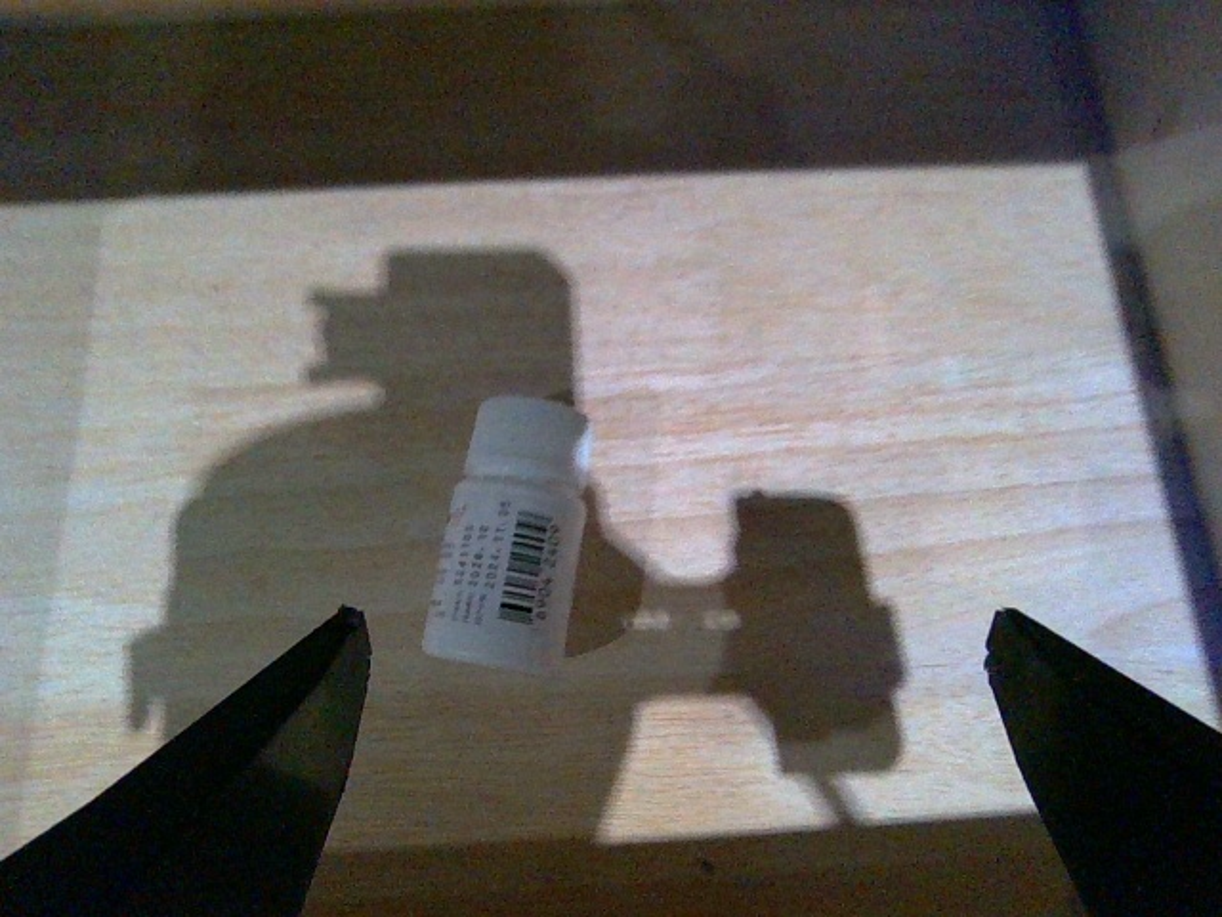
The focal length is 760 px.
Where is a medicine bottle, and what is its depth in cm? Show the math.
Position in the image: (506, 533)
Edge pixels: (490, 665), (535, 397)
Apparent span = sqrt((535 - 490)^2 + (665 - 397)^2) = 272 px
Actual span ≈ 5.6 cm
Distance = focal length * actual span / apparent span = 760 * 5.6 / 272 = 15.6 cm
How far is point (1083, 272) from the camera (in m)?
0.204
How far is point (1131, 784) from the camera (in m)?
0.077
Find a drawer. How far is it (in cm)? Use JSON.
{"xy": [917, 346], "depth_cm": 19.8}
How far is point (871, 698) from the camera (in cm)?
17.6
